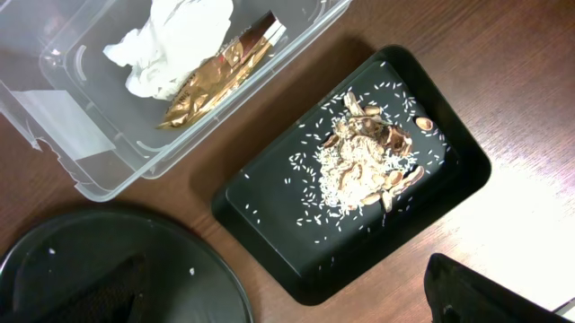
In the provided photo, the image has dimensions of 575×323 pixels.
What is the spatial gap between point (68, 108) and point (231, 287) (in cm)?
29.1

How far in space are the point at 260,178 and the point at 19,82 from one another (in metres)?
0.259

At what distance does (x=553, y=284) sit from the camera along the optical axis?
0.379 metres

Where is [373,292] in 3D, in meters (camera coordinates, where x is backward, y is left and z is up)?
(-0.392, -0.119, -0.179)

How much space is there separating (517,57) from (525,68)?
0.016 m

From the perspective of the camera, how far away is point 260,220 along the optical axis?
1.228ft

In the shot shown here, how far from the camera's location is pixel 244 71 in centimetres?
30.9

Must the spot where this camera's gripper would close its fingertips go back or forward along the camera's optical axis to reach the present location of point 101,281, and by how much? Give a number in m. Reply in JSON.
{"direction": "back", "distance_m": 0.023}

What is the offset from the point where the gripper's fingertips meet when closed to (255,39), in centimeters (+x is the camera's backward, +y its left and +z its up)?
(-20.0, 3.0, 15.7)

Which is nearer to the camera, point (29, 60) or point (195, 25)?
point (195, 25)

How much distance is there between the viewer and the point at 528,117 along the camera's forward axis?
1.105 ft

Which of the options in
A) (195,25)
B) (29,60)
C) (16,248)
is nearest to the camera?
(195,25)

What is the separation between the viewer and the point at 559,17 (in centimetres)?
31.4

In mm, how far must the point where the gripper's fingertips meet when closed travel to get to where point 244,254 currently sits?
310

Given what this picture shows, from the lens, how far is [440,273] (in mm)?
85

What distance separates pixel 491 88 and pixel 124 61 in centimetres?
40.7

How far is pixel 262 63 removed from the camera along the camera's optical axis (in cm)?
31.9

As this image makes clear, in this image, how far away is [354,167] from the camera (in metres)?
0.349

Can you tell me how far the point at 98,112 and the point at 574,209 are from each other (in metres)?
0.592

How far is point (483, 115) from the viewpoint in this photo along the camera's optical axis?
1.111ft

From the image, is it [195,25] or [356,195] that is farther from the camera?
[356,195]

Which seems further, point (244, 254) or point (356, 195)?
point (244, 254)

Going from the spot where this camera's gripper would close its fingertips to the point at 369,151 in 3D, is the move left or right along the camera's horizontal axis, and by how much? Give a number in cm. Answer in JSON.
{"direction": "right", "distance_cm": 10.0}

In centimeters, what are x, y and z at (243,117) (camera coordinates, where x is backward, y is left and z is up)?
(-35.0, 5.0, 5.2)

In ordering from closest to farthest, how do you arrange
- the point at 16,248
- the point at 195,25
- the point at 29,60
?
the point at 195,25, the point at 29,60, the point at 16,248

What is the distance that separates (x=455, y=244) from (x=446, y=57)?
0.232m

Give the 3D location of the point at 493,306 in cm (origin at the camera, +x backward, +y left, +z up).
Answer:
(-6.4, -4.6, -3.2)
